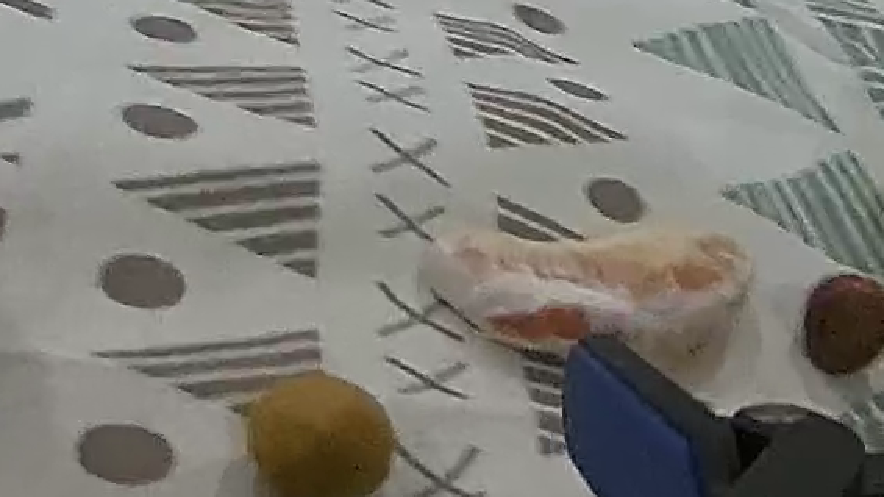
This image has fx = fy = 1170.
(1) What does the small yellow-brown fruit at pixel (320, 439) measure across (cm)?
Solution: 2.7 cm
(2) Report the depth value at the small yellow-brown fruit at pixel (320, 439). [cm]
Solution: 19.7 cm
